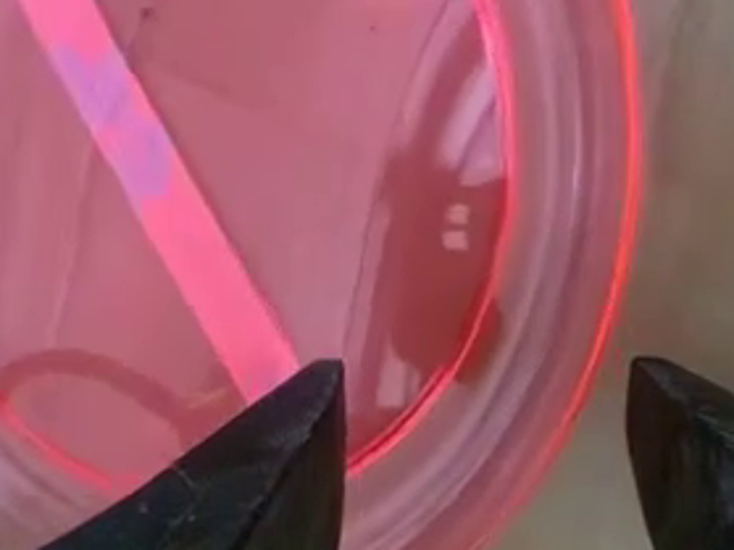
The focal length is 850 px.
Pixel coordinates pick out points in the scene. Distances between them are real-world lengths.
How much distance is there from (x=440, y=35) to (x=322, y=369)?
4.7cm

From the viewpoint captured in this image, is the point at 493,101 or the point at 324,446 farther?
the point at 493,101

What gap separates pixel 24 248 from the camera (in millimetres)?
144

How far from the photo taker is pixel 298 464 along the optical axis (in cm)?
7.9

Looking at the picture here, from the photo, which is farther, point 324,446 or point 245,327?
point 245,327

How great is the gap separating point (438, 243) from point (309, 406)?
3.7 centimetres

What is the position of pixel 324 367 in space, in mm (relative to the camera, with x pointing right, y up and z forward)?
(-5, -11, 105)

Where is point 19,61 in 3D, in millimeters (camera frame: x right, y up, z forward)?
(-56, 34, 139)

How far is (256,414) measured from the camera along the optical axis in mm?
89

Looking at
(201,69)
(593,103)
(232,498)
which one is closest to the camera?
(232,498)

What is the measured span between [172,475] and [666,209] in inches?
2.69

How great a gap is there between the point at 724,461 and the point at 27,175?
114 millimetres

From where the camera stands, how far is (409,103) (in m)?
0.116

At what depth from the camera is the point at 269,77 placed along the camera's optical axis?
12.4 centimetres

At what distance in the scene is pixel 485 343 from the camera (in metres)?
0.119

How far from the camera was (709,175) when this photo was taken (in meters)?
0.104

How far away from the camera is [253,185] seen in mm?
128

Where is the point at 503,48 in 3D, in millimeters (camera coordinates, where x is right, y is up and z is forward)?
(18, 30, 110)

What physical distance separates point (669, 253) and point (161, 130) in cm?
7.6

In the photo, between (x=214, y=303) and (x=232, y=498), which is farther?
(x=214, y=303)

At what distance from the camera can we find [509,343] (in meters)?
0.118

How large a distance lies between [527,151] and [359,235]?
0.027 m

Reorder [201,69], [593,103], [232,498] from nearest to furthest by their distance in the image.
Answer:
1. [232,498]
2. [593,103]
3. [201,69]
